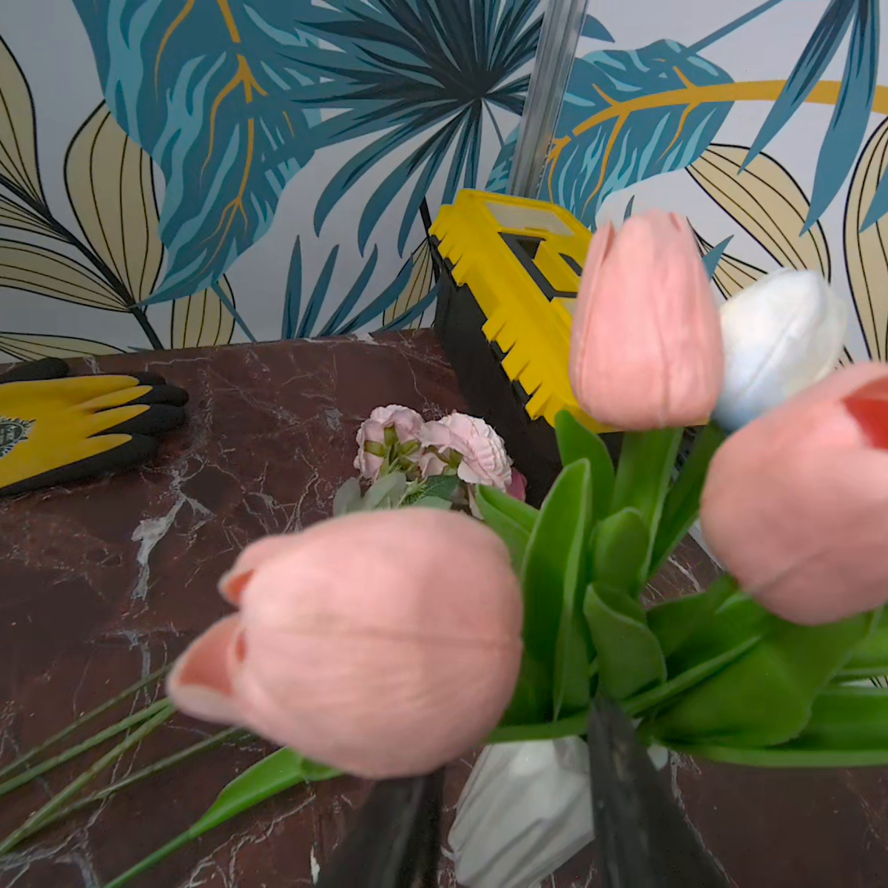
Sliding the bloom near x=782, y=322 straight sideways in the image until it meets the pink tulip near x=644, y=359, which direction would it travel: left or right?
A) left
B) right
A

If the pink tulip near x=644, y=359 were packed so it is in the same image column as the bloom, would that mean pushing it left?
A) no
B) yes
A

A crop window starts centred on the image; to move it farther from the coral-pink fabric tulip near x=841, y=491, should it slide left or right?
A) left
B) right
A

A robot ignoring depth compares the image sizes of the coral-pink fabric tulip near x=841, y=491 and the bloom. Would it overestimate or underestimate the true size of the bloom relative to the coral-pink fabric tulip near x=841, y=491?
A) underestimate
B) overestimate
A

